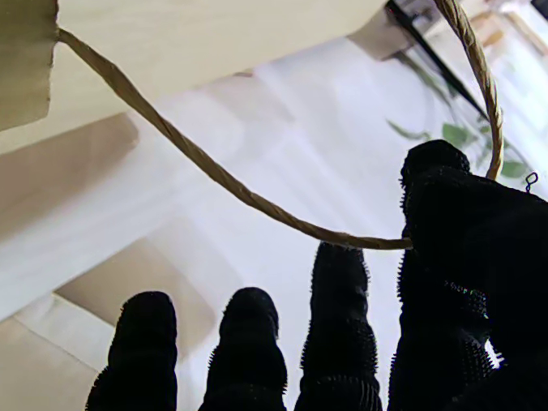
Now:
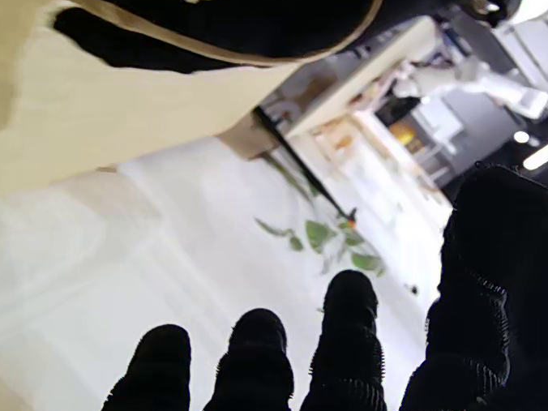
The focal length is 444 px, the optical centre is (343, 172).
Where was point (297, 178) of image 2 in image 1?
[435, 79]
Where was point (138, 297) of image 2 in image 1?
[274, 192]
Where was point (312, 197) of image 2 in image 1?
[451, 99]
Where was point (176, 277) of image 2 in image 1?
[309, 176]
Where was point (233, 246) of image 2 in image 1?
[364, 149]
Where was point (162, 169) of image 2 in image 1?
[295, 72]
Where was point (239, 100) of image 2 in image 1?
out of view
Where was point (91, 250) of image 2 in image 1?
[232, 148]
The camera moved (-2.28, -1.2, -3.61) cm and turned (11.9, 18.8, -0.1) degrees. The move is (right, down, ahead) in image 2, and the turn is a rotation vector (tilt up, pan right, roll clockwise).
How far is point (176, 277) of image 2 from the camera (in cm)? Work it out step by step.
Match in image 1: (309, 176)
Lens distortion: small
With the camera's turn undone = (309, 176) rotated by (-11.9, -18.8, 0.1) degrees = (149, 275)
Parallax in x = 149 - 176 = -27 px
Pixels from centre = 149 - 343 = -194 px
Depth = (focal length × move right - pixels from centre × move ahead) / parallax = (444 × (-2.28) - (-194) × (-3.61)) / (-27) = (-1012.32 - 700.34) / (-27) = -1712.66 / (-27) = 63.4 cm
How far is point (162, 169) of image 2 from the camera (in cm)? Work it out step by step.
Match in image 1: (295, 72)
Lens distortion: small
With the camera's turn undone = (295, 72) rotated by (-11.9, -18.8, 0.1) degrees = (139, 162)
Parallax in x = 139 - 162 = -23 px
Pixels from centre = 139 - 343 = -204 px
Depth = (focal length × move right - pixels from centre × move ahead) / parallax = (444 × (-2.28) - (-204) × (-3.61)) / (-23) = (-1012.32 - 736.44) / (-23) = -1748.76 / (-23) = 76.0 cm
